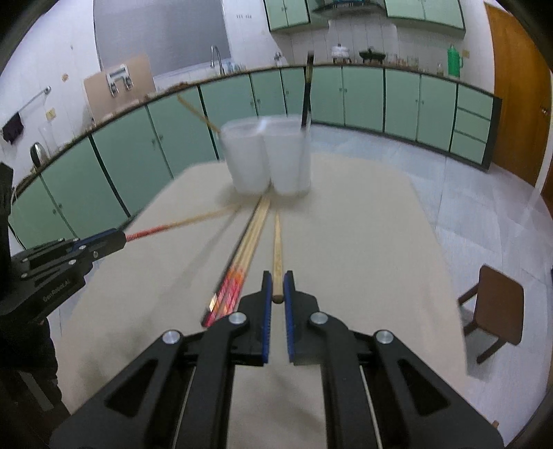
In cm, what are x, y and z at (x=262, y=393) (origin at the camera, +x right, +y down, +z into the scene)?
(-1.3, 15.3, 14.9)

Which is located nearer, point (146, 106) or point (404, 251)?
point (404, 251)

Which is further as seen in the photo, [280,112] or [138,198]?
[280,112]

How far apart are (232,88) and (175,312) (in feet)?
5.82

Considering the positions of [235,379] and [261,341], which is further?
[235,379]

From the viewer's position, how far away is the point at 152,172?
51.56 inches

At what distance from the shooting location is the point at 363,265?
0.789 feet

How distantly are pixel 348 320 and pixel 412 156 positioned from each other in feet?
6.11

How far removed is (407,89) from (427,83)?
23.0cm

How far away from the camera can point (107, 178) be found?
105.9 centimetres

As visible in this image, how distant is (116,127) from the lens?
3.175 feet

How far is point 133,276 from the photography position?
0.28 meters

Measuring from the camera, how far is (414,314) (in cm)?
17.8

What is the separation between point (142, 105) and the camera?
1.03m

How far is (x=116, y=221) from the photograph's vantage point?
121.7 centimetres

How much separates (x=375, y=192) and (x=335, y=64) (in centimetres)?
216.6

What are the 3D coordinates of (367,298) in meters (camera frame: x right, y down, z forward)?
(0.099, 0.079, 0.207)
